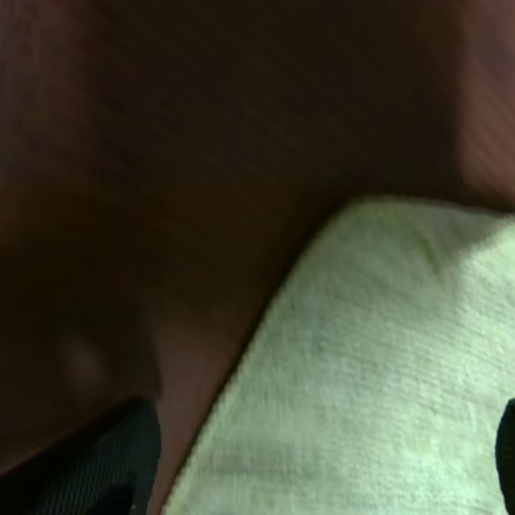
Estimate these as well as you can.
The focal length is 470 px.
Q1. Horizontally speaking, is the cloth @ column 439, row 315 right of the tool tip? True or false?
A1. true

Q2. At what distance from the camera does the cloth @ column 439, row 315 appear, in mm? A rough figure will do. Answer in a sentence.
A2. The camera is separated from the cloth @ column 439, row 315 by 152 mm.

